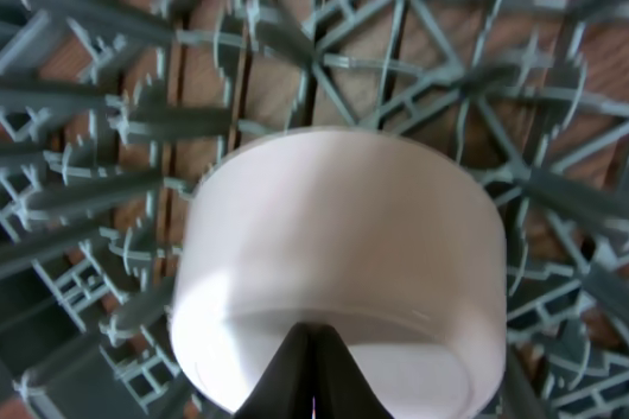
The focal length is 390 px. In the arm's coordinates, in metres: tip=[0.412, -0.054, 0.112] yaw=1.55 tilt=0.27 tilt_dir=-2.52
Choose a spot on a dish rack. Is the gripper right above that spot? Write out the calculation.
Dish rack: pixel (55, 205)
Going straight down, the gripper lands at: (347, 228)
Error right in the picture ≈ -0.102 m
Error up in the picture ≈ 0.024 m
Picture right, in the arm's axes = (cos(yaw), sin(yaw)) = (cos(1.55), sin(1.55)) = (0.021, 1.000)
Picture up, in the arm's axes = (-sin(yaw), cos(yaw)) = (-1.000, 0.021)
Move = error right × picture right + error up × picture up = -0.102 × (0.021, 1.000) + 0.024 × (-1.000, 0.021) = (-0.026, -0.101) m
New position = tip + move = (0.412, -0.054) + (-0.026, -0.101) = (0.386, -0.155) m
Length of the move = √((-0.026)² + (-0.101)²) = 0.104 m
Lined up (within 0.02 m)? 0.104 ≥ 0.02, so no
